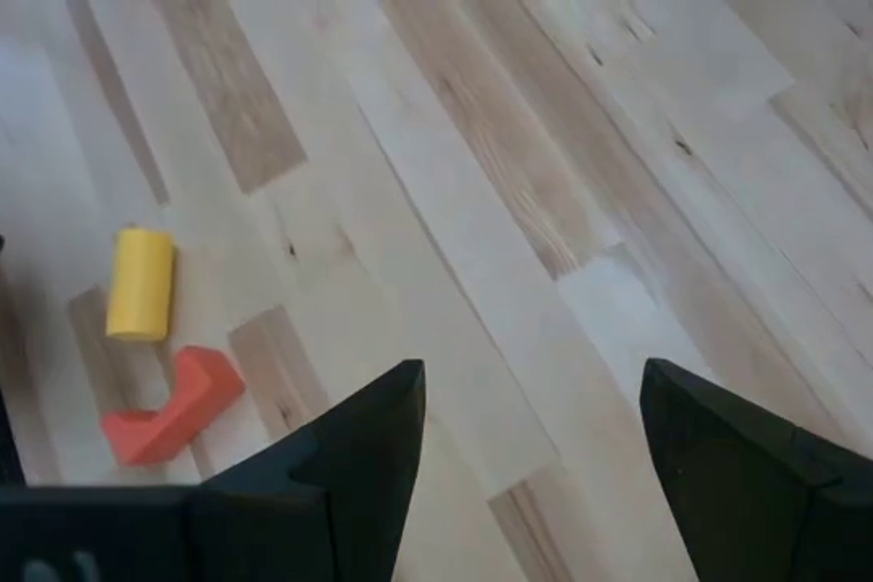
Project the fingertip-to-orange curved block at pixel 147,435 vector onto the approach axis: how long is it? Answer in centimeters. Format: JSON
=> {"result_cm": 12.4}
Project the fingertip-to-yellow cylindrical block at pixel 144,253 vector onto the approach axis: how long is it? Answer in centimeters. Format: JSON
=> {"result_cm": 18.8}
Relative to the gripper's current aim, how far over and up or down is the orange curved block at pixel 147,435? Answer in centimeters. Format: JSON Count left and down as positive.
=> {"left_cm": 18.2, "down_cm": 10.3}
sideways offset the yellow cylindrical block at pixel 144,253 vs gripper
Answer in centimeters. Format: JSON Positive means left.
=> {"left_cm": 20.5}
